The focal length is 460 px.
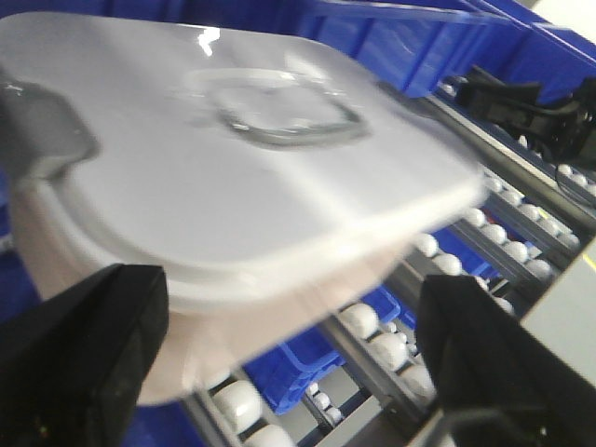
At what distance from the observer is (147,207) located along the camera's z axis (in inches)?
7.19

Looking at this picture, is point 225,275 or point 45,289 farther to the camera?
point 45,289

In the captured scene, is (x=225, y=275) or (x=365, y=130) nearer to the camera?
(x=225, y=275)

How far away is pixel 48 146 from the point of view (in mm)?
186

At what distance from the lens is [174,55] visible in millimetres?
307

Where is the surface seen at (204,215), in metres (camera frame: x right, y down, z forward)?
(-0.035, 0.005, 0.191)

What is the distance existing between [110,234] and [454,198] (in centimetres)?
21.9

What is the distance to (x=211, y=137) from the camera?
24.1cm

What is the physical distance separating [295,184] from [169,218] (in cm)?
7.3

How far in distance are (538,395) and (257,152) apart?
19.0cm

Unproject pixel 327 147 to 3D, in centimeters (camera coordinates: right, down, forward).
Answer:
(2.3, -3.3, 27.6)

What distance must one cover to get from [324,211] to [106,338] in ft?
0.49

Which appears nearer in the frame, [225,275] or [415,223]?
[225,275]

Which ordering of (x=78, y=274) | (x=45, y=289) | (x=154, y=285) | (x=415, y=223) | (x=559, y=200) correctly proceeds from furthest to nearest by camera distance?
(x=559, y=200)
(x=415, y=223)
(x=45, y=289)
(x=78, y=274)
(x=154, y=285)

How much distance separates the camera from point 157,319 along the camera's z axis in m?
0.11

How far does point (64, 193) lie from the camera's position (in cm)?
17.9

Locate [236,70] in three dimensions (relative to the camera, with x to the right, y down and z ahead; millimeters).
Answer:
(-37, -95, 331)

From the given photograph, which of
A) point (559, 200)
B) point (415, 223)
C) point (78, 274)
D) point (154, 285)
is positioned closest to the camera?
point (154, 285)

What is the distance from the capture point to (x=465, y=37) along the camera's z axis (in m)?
0.88

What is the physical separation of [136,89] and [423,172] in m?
0.18

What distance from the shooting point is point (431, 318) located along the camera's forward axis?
101mm

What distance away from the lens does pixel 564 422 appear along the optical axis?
6.4cm

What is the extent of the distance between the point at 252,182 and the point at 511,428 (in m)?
0.17
